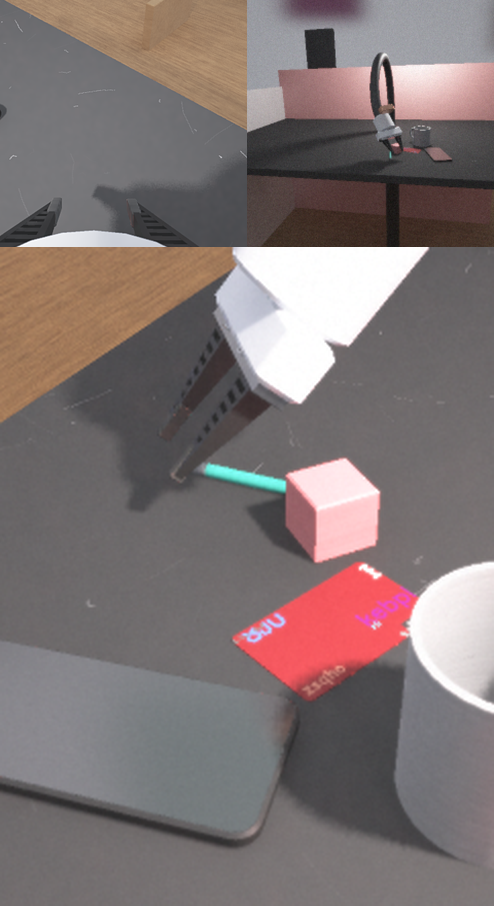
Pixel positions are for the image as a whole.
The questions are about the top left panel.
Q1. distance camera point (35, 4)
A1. Around 1.97 meters.

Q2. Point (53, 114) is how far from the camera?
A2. Around 0.24 meters.

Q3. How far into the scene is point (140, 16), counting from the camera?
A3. Around 1.86 meters.

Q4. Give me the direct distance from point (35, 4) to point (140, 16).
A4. Around 0.90 meters.

